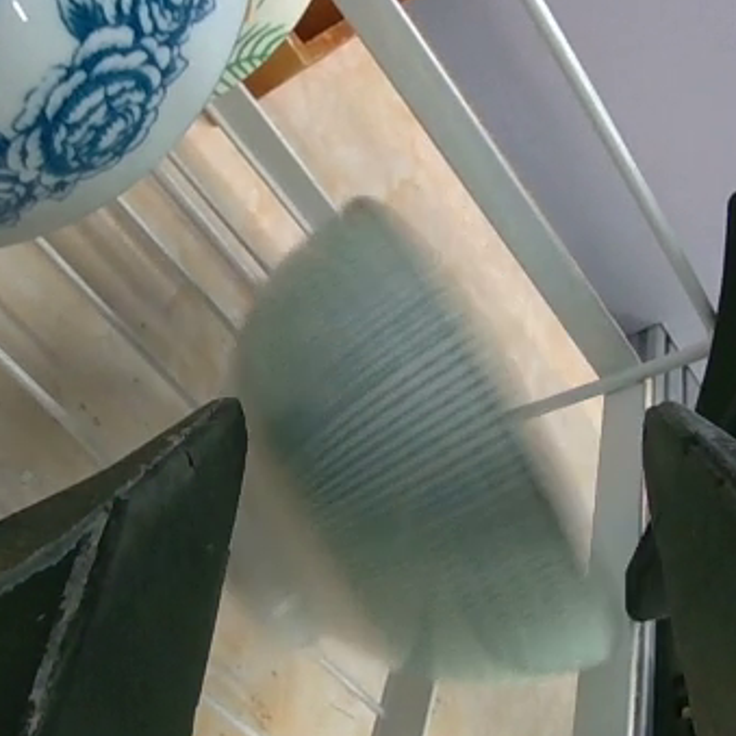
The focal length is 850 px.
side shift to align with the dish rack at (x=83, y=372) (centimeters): 10 left
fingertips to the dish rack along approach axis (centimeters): 5
